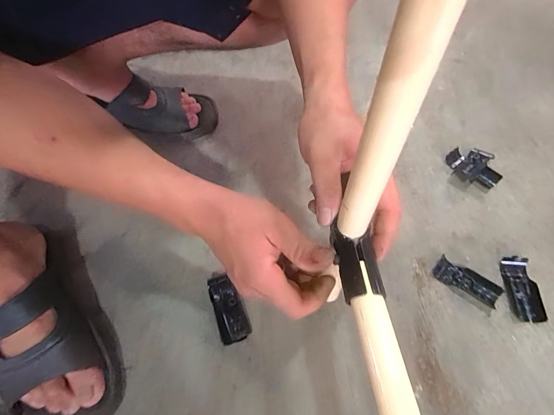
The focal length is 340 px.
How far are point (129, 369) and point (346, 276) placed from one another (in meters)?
0.29

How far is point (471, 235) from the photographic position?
0.48 metres

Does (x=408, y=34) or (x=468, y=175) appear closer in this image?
(x=408, y=34)

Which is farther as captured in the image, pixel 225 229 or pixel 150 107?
pixel 150 107

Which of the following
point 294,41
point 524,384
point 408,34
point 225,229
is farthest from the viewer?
point 524,384

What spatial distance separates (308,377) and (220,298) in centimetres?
13.7

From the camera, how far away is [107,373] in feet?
1.27

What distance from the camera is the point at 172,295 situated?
1.466 ft

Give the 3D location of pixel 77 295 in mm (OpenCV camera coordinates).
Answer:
(-253, 111, 430)

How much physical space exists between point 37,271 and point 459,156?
0.61 meters

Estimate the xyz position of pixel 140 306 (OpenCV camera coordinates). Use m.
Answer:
(-0.178, 0.128, 0.442)

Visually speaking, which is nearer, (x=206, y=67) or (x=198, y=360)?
(x=198, y=360)

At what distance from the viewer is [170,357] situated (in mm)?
409

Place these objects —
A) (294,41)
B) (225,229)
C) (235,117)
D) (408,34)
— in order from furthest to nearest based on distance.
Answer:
(235,117) > (294,41) > (225,229) > (408,34)

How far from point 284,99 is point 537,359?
0.54 m

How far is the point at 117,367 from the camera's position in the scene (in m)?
0.40

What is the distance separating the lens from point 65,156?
29.1 centimetres

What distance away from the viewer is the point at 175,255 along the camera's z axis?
1.534 ft

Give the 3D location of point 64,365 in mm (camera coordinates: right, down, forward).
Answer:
(-231, 171, 369)

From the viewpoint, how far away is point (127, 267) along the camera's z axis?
1.536ft

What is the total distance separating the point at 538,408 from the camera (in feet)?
1.22

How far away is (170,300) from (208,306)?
0.05 m

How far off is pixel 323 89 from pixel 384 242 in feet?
0.50
